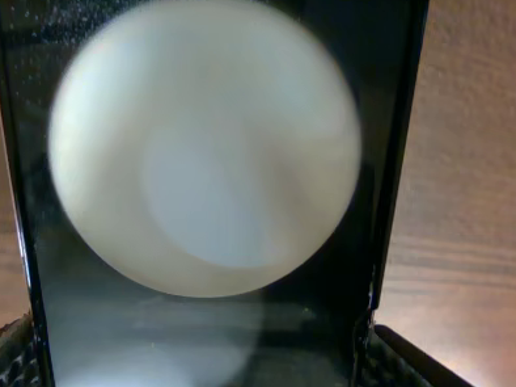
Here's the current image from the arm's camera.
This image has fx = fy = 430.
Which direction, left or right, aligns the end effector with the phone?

right

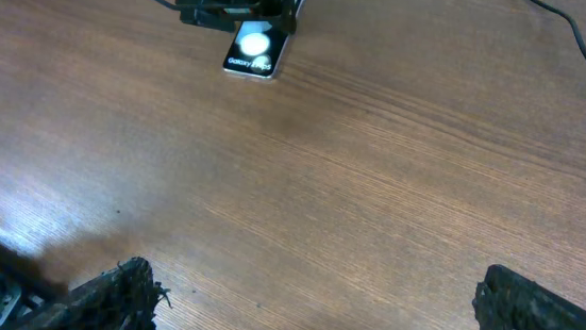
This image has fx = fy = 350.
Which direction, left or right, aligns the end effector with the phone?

left

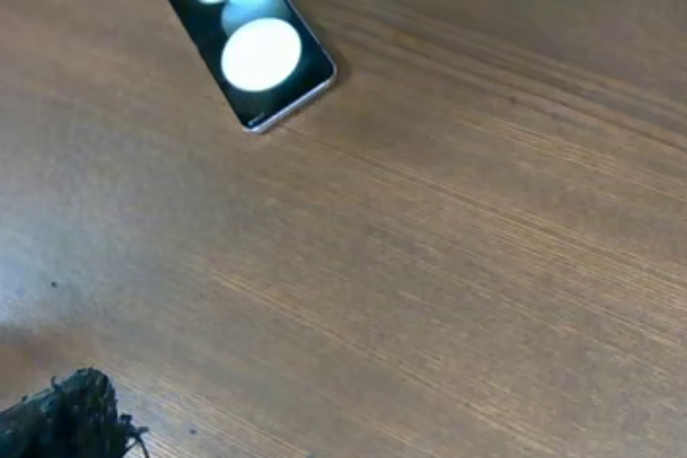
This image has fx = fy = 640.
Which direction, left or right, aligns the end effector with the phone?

left

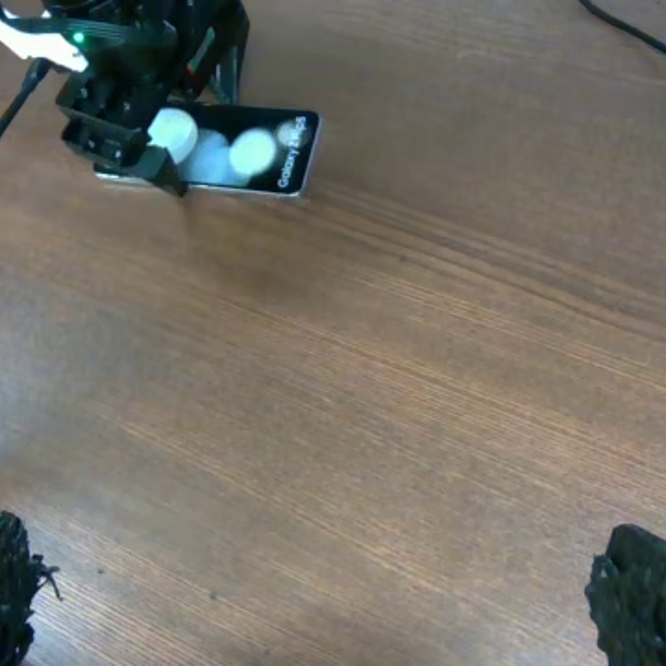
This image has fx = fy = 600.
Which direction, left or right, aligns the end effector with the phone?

left

